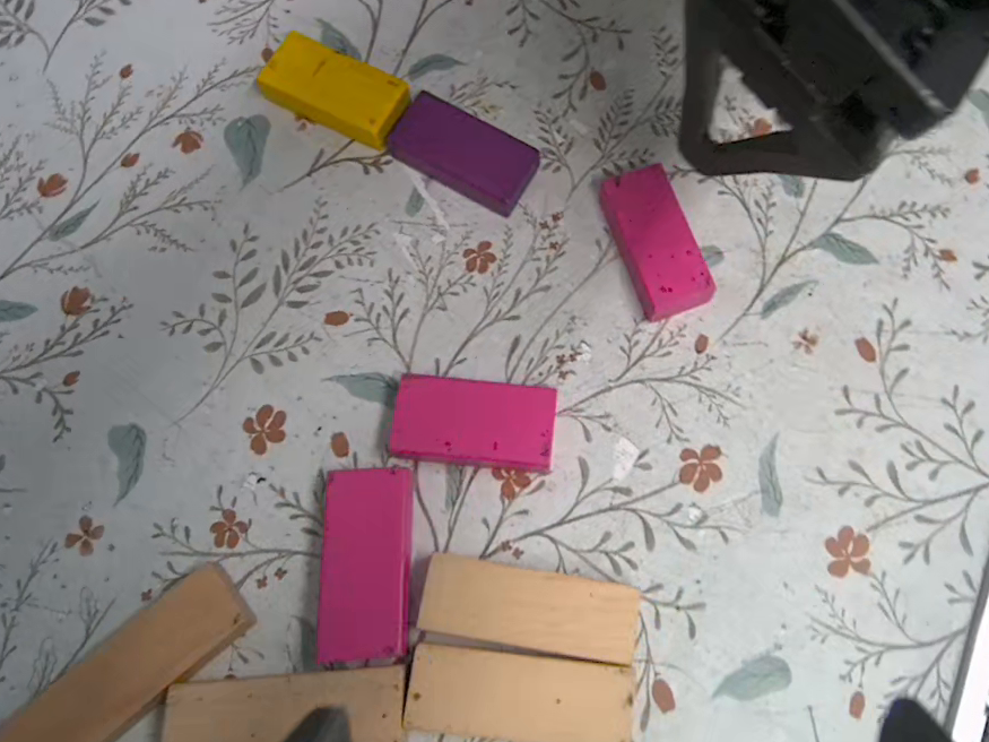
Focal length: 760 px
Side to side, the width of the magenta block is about three centimetres.
